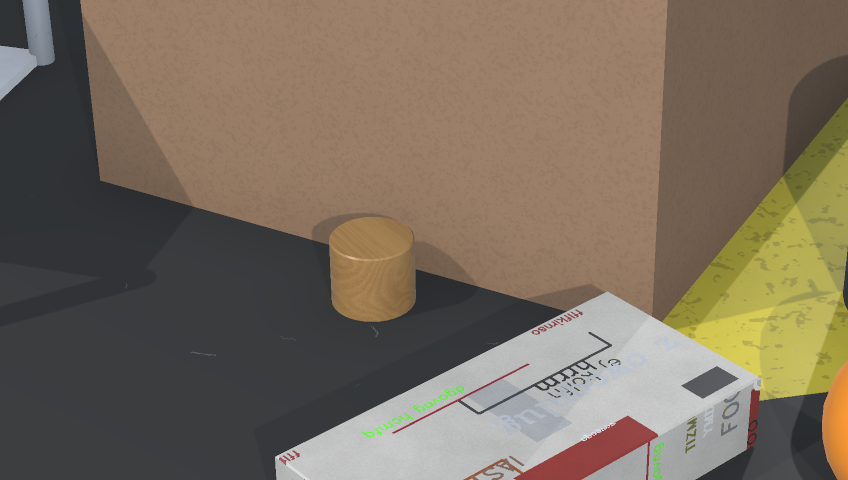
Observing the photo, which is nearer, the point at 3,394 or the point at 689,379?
the point at 689,379

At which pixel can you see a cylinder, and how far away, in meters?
(372, 269), 0.901 meters

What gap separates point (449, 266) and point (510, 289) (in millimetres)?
32

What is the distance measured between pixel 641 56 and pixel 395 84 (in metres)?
0.123

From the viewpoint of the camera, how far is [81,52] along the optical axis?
3.803 ft

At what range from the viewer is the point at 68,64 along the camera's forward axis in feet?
3.760

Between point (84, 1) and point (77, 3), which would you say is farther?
point (77, 3)

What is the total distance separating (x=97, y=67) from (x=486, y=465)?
0.335 metres

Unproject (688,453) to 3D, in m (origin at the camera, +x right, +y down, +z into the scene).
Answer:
(0.103, 0.083, 0.802)

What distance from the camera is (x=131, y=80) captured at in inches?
38.91

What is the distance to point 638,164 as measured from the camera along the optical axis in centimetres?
86.5

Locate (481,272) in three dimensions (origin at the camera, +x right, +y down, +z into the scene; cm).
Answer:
(2.6, 1.5, 93.5)

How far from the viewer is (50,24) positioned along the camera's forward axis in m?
1.140

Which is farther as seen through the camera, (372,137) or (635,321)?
(372,137)

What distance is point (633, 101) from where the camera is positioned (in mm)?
852

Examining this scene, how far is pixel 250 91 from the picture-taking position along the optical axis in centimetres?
95.4

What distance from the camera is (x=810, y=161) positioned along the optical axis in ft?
3.401

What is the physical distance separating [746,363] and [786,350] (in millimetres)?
21
